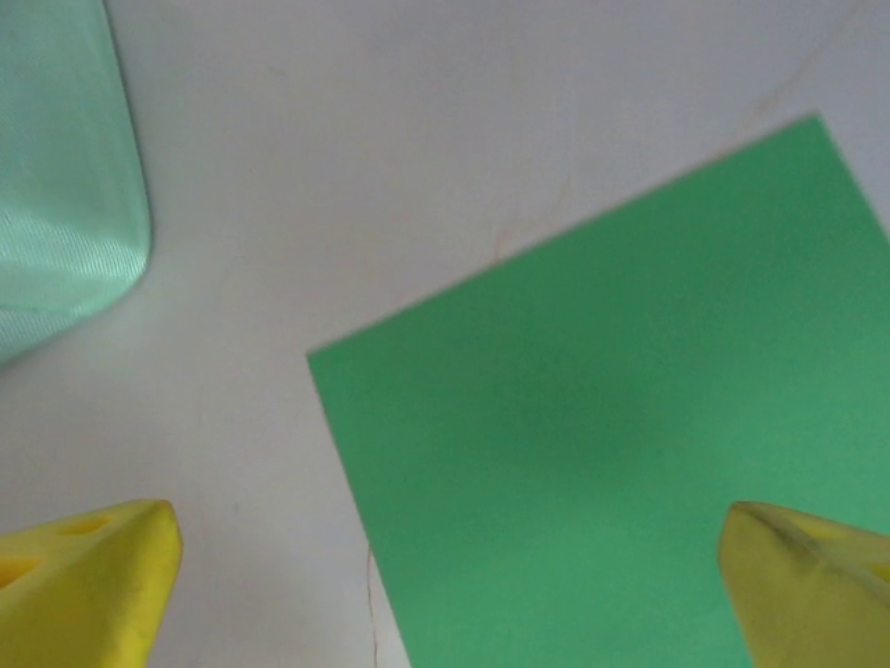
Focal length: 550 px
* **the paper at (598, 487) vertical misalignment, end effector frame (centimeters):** down by 5.6
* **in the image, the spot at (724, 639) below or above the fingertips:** below
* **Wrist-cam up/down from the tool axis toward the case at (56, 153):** up
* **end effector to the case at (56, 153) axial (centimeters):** 15.4
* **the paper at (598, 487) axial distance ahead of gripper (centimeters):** 7.2
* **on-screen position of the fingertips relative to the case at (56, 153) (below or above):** below
